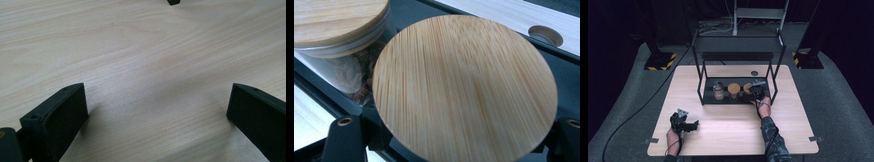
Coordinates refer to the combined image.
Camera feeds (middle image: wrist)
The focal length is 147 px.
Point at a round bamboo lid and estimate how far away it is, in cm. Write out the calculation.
Pixel: (466, 88)
Endpoints: (372, 88), (556, 88)
Size in pixels = 556 - 372 = 184 px
Physical size ≈ 8.6 cm
Depth = focal length · physical size / size in pixels = 147 · 8.6 / 184 = 6.9 cm
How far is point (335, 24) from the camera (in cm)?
7.1
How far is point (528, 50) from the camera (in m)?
0.079
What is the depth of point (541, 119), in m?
0.061
